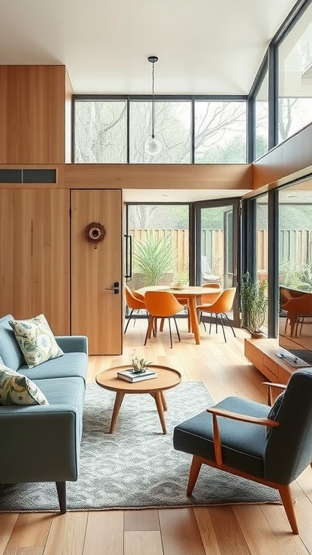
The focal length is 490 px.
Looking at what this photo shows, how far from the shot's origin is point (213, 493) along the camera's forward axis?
276 centimetres

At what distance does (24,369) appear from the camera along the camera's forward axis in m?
3.75

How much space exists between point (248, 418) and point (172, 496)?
675mm

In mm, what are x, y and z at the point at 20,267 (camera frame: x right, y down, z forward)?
(-1644, -127, 5870)

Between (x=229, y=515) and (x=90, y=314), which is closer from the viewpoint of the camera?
(x=229, y=515)

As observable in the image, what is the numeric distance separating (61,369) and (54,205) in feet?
8.94

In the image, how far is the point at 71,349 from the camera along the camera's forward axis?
441cm

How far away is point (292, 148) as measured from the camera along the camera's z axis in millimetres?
4621

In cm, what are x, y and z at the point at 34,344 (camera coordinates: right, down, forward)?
(-97, 53, 388)

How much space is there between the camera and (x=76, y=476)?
99.1 inches

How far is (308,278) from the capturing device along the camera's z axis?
4821 millimetres

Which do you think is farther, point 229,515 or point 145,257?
point 145,257

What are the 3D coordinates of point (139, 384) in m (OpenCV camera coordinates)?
(-0.12, 0.77, 3.55)

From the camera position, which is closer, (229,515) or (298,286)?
(229,515)

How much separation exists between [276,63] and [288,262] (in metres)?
2.32

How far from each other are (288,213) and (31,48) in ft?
11.3

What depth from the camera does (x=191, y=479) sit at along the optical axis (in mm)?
2730

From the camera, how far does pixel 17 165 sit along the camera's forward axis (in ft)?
19.0

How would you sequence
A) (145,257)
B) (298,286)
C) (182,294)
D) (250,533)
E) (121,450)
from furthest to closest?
(145,257) > (182,294) > (298,286) > (121,450) > (250,533)

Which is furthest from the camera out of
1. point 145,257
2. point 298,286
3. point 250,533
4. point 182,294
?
point 145,257

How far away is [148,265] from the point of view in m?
8.62

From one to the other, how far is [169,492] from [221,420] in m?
0.49

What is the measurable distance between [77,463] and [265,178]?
413 centimetres
